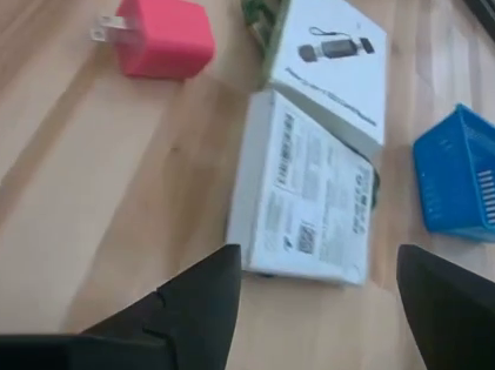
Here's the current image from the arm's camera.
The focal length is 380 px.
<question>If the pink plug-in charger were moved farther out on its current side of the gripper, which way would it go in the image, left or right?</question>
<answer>Left.</answer>
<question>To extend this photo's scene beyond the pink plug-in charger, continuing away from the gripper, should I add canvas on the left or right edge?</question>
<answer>Left.</answer>
